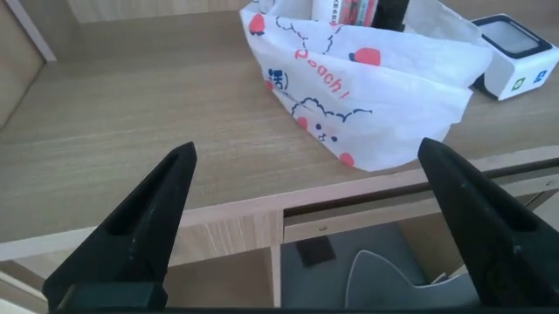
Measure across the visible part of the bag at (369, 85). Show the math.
Physical size ≈ 21.6 cm
Edges: (267, 85), (468, 85)
Size in the image = 468 − 267 = 201 px
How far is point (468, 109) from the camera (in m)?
0.376
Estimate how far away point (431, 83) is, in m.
0.259
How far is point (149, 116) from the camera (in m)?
0.355
